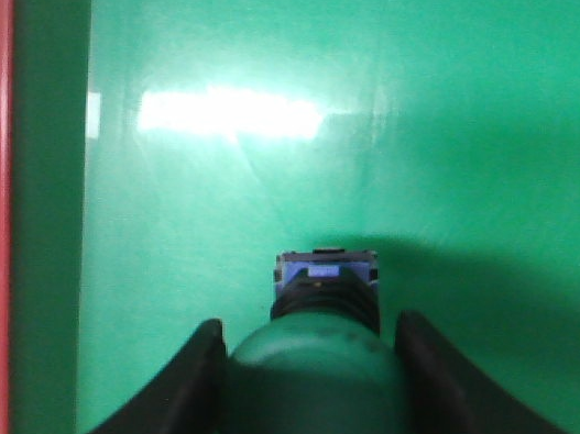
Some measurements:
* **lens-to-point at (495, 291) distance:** 19.3 centimeters
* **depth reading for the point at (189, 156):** 20.4 centimeters
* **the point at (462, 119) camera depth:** 18.8 centimeters
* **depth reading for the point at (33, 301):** 20.4 centimeters
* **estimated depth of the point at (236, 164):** 20.2 centimeters
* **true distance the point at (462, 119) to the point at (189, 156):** 10.0 centimeters
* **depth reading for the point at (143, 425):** 7.6 centimeters
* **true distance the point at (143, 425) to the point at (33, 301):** 14.8 centimeters
